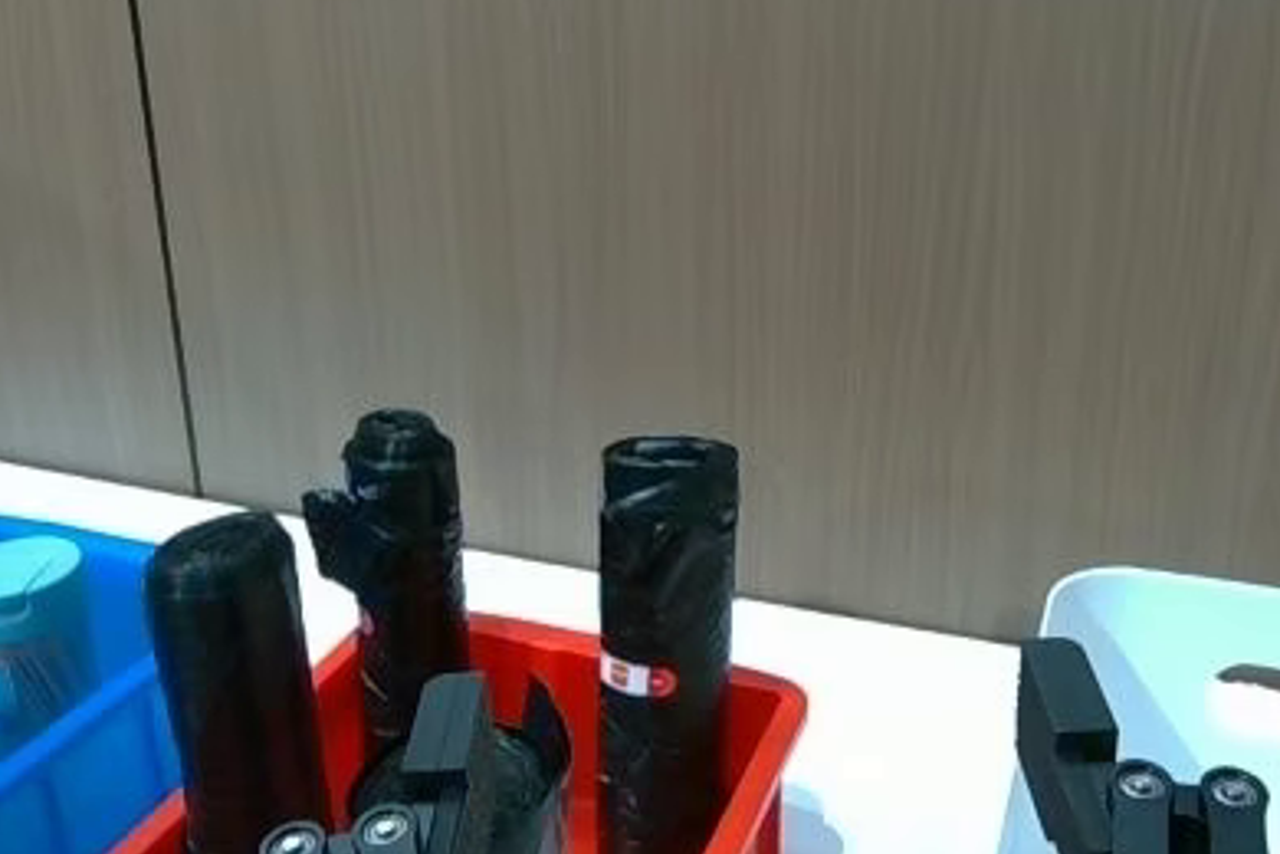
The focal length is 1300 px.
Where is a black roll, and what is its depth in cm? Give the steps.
Location: (218, 586)
Edges: (184, 783), (321, 769)
Span in the image = √((321 - 184)² + (783 - 769)²) = 138 px
True span ≈ 3.8 cm
Distance from the camera = focal length × true span / span in the image = 1300 × 3.8 / 138 = 35.8 cm
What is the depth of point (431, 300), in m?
0.657
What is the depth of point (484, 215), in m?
0.633
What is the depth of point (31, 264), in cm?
72.8
